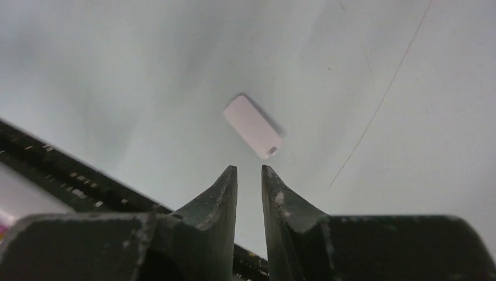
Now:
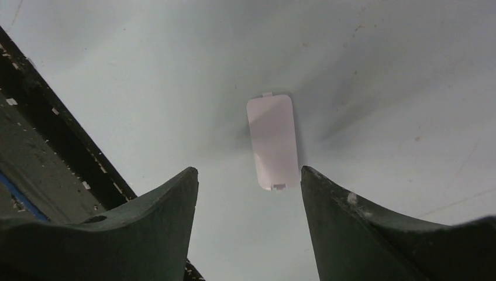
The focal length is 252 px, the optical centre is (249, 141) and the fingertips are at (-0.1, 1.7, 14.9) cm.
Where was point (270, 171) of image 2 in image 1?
[260, 143]
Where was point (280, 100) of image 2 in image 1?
[239, 100]
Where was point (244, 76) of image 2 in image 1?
[212, 101]
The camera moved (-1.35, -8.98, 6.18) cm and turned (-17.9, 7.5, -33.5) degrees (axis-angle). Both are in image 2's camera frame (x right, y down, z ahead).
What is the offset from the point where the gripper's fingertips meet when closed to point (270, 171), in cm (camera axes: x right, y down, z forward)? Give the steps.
Match in image 1: (260, 143)
Lens distortion: small
Corrected for the turn = (260, 143) rotated by (17.9, -7.5, 33.5) degrees = (249, 63)
Disparity in y = 63 - 171 = -108 px
Pixels from centre = 63 - 141 = -78 px
Depth = (focal length × move down - pixels from centre × move ahead) / disparity = (252 × (-8.98) - (-78) × 6.18) / (-108) = (-2262.96 - (-482.04)) / (-108) = -1780.92 / (-108) = 16.5 cm
Right of the camera = (x - centre x) × depth / focal length = (270 - 249) × 16.5 / 252 = 1.4 cm
Down from the camera = (y - centre y) × depth / focal length = (171 - 141) × 16.5 / 252 = 2.0 cm
Offset = (right, down, depth) - fingertips = (1.4, 2.0, 16.5) - (-0.1, 1.7, 14.9) = (1.5, 0.3, 1.6) cm
Between the fingers? maybe
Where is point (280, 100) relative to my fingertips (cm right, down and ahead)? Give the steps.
Match in image 1: (239, 100)
Lens distortion: small
Corrected for the turn = (239, 100) rotated by (17.9, -7.5, 33.5) degrees = (256, 7)
Disparity in y = 7 - 100 = -93 px
Pixels from centre = 7 - 141 = -134 px
Depth = (focal length × move down - pixels from centre × move ahead) / disparity = (252 × (-8.98) - (-134) × 6.18) / (-93) = (-2262.96 - (-828.12)) / (-93) = -1434.84 / (-93) = 15.4 cm
Right of the camera = (x - centre x) × depth / focal length = (280 - 249) × 15.4 / 252 = 1.9 cm
Down from the camera = (y - centre y) × depth / focal length = (100 - 141) × 15.4 / 252 = -2.5 cm
Offset = (right, down, depth) - fingertips = (1.9, -2.5, 15.4) - (-0.1, 1.7, 14.9) = (2.0, -4.2, 0.5) cm
Between the fingers? no
